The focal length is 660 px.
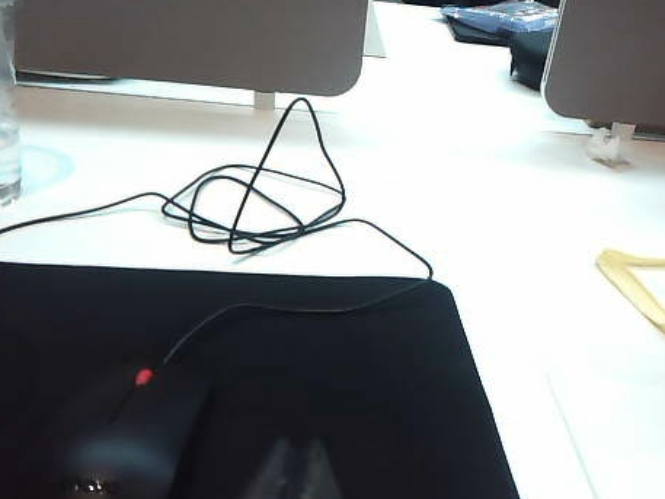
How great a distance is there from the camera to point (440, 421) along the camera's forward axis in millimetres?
328

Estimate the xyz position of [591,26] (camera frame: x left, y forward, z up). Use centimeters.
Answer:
(-26.3, 65.2, 22.6)

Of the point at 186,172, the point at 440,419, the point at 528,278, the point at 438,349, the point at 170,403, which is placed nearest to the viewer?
the point at 170,403

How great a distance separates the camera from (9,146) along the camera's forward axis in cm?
47.7

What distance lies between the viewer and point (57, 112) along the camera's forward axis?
654 millimetres

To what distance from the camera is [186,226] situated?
0.482 meters

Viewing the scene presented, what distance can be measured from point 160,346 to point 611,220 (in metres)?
0.381

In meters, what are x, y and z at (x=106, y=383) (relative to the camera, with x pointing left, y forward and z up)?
(0.100, 0.303, -0.059)

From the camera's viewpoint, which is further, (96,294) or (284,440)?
(96,294)

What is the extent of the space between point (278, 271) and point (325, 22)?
32.5 cm

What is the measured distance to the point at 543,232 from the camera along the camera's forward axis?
1.694 ft

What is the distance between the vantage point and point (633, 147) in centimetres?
70.3

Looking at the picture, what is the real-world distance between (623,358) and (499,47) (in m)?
0.800

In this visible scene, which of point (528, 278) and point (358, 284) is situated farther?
point (528, 278)

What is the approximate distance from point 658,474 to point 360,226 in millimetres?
263

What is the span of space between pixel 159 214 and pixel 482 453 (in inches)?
11.60

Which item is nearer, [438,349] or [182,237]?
[438,349]

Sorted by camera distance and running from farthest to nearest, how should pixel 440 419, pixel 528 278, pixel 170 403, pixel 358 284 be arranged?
pixel 528 278 > pixel 358 284 > pixel 440 419 > pixel 170 403

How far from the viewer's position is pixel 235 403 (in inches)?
12.94

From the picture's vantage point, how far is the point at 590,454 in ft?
1.052

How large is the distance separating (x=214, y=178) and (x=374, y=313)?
0.220m

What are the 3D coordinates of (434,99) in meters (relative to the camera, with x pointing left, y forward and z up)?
(-0.125, 0.796, 0.183)

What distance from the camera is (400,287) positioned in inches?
16.80
